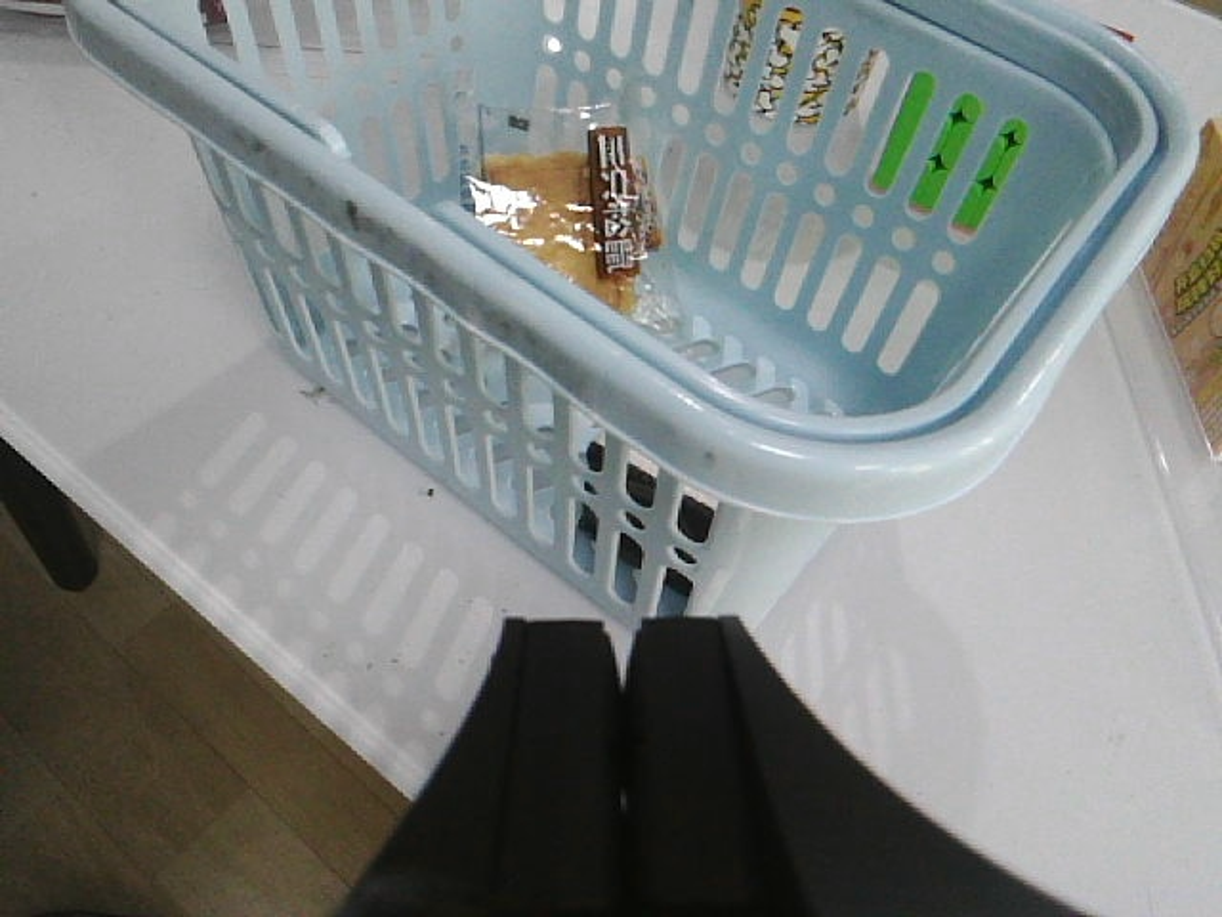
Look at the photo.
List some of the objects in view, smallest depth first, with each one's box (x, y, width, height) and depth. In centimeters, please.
1. light blue plastic basket: [69, 0, 1126, 615], 38.4 cm
2. packaged snack: [460, 105, 218, 227], 40.9 cm
3. packaged snack: [1144, 118, 78, 340], 48.0 cm

